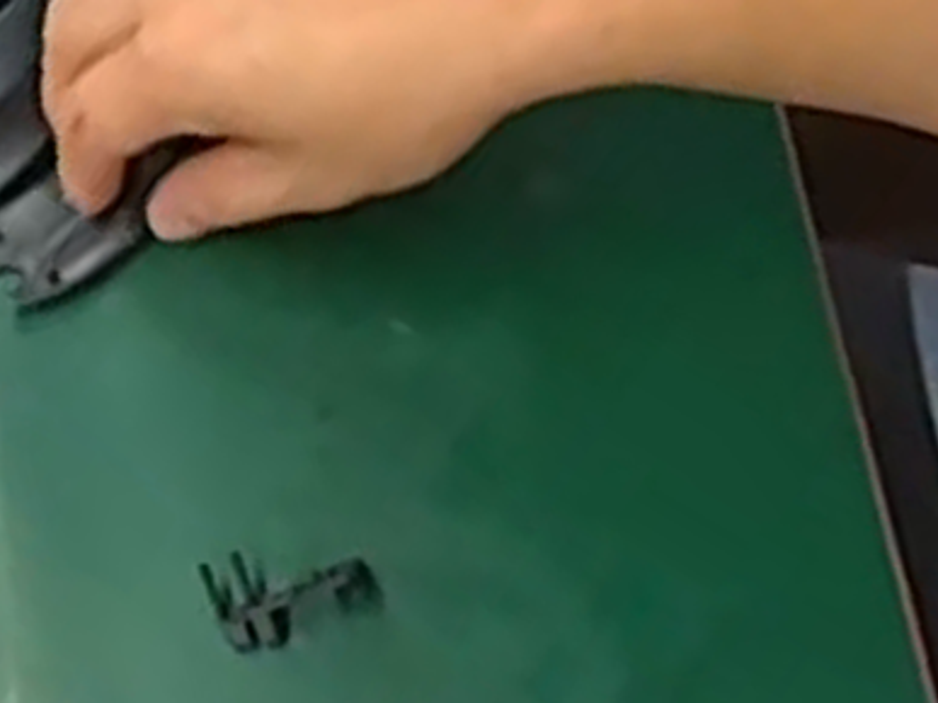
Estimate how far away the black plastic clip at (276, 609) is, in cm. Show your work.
Endpoints: (215, 618), (371, 567)
True size ≈ 4.6 cm
Size in pixels = sqrt((371 - 215)^2 + (618 - 567)^2) = 164 px
Focal length ≈ 1890 px
Distance from the camera = focal length * true size / size in pixels = 1890 * 4.6 / 164 = 53.0 cm
